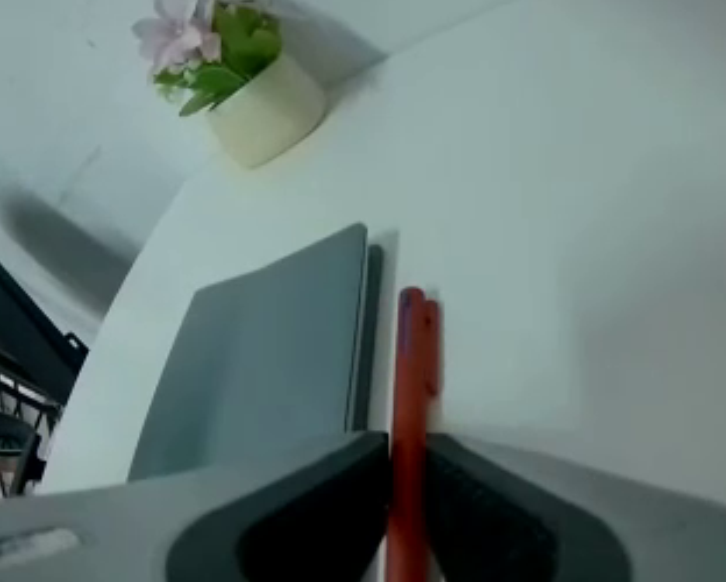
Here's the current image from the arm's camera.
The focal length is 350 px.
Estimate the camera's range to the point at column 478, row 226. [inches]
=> 6 in
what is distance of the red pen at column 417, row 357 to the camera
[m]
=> 0.13 m
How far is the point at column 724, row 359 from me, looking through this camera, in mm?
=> 72 mm
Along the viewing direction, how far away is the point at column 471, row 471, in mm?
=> 80 mm
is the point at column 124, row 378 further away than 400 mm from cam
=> no
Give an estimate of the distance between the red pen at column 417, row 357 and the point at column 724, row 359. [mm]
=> 104 mm
